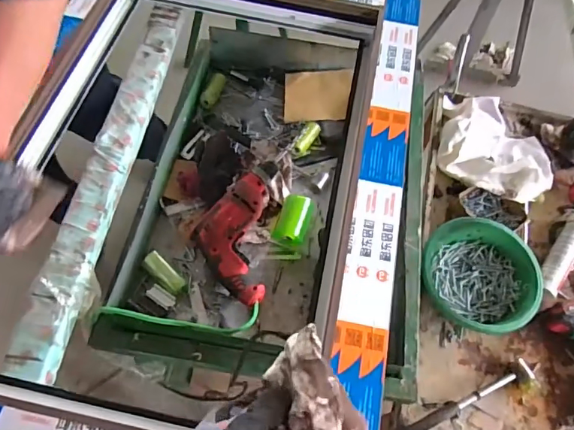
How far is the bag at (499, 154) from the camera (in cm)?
106.9
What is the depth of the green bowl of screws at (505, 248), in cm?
90.1
